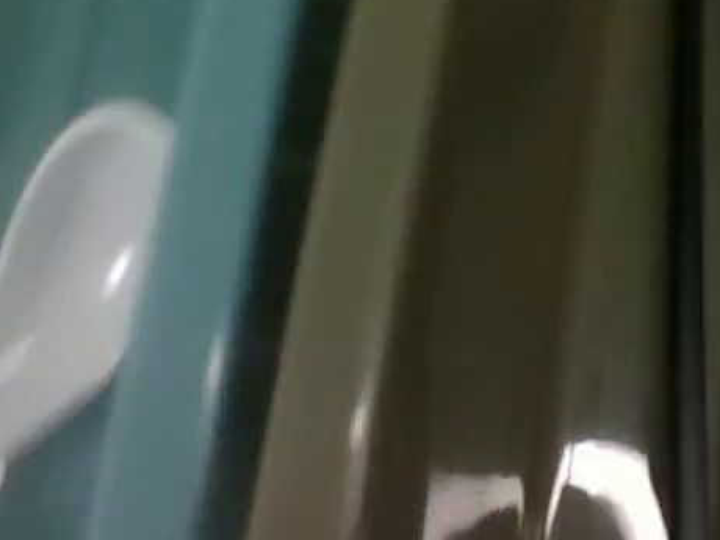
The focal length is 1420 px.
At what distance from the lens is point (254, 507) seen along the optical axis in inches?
7.80

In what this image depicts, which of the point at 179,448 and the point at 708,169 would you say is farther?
the point at 708,169

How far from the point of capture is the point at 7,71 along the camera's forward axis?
316 millimetres

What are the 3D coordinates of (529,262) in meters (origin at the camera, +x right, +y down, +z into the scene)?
(0.032, -0.001, 0.264)

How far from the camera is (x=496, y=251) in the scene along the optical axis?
25.2 cm

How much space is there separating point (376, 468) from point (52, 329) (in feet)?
0.340

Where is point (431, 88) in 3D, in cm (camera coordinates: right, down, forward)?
(1.1, -2.7, 21.3)

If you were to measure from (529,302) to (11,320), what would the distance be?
10.4 centimetres

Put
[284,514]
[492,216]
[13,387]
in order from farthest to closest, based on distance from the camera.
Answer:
[13,387], [492,216], [284,514]

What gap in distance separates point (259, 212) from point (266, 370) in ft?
0.076

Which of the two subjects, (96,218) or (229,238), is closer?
(229,238)

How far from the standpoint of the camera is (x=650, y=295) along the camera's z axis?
27.4 centimetres

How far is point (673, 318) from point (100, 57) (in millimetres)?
137

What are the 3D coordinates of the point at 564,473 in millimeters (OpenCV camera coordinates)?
(38, 38, 267)

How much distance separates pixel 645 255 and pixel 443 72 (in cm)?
8.0

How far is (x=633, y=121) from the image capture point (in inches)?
11.15

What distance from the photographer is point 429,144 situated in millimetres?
211

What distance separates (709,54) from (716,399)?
72mm

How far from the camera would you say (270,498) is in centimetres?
19.8

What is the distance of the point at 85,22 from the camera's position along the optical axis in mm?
317

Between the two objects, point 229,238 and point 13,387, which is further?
point 13,387

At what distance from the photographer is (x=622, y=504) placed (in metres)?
0.265

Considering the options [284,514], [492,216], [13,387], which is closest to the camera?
[284,514]
